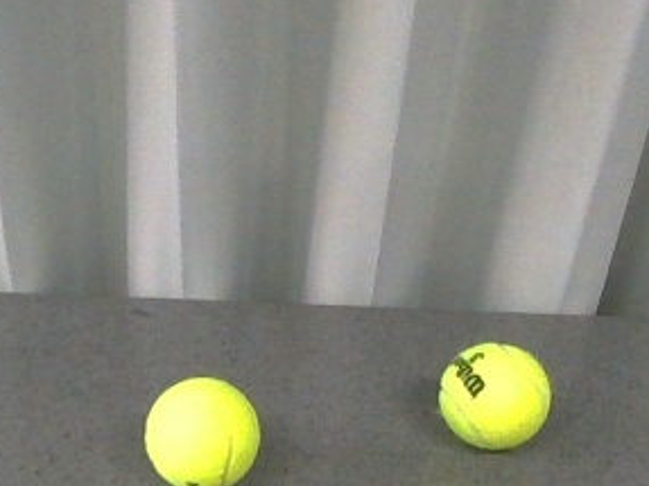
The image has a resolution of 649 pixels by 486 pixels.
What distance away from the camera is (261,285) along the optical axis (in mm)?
764

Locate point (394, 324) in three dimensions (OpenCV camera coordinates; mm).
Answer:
(56, 67, 743)

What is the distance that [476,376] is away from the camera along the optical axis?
0.57 metres

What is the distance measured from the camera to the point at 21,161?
68.2cm

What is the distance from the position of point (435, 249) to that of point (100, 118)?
0.948 ft

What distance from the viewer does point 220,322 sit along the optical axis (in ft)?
2.35

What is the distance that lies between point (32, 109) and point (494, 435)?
406 millimetres

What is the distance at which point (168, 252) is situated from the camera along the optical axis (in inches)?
28.53

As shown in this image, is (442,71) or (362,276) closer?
(442,71)

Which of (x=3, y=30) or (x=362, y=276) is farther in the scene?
(x=362, y=276)

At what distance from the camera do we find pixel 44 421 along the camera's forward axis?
0.56m

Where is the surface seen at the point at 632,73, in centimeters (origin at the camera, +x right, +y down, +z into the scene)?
(21.5, -11.7, 68.6)

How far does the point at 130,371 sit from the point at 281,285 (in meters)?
0.17

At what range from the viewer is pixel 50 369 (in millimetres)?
625

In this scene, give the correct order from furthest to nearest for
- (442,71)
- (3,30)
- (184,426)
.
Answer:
(442,71)
(3,30)
(184,426)

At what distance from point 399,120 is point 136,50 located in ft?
0.65

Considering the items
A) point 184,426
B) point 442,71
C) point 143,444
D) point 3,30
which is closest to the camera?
point 184,426

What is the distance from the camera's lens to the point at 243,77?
0.68 m

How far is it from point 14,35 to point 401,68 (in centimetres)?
27.7

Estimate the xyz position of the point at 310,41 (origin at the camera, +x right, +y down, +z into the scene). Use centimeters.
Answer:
(-1.2, -14.4, 67.9)

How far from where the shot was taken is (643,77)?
694mm

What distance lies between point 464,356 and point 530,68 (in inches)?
9.42

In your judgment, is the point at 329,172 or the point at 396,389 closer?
the point at 396,389
